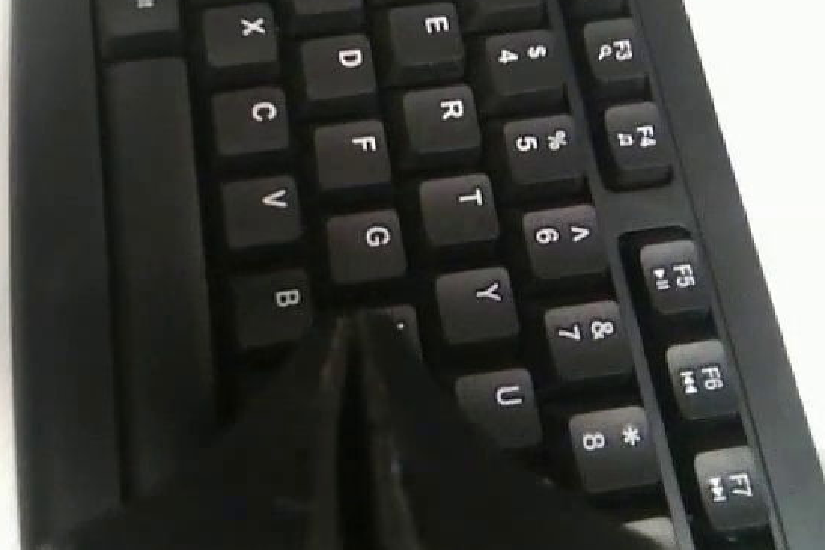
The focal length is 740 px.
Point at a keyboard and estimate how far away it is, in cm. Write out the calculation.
Location: (408, 94)
Endpoints: (12, 230), (747, 230)
Apparent size = 747 - 12 = 735 px
Real size ≈ 14.7 cm
Depth = focal length · real size / apparent size = 740 · 14.7 / 735 = 14.8 cm
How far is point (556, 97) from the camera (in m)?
0.155
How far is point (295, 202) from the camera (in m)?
0.146
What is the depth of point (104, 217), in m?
0.148
